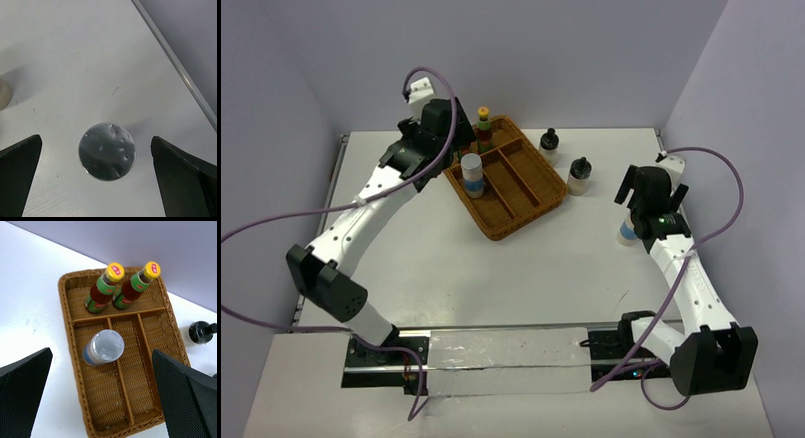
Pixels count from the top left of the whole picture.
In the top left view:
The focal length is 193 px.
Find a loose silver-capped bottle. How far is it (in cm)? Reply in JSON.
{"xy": [106, 151], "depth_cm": 18.4}
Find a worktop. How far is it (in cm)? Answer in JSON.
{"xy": [64, 53], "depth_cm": 36.4}
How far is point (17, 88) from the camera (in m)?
0.352
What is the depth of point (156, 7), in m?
0.389
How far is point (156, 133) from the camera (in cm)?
33.8
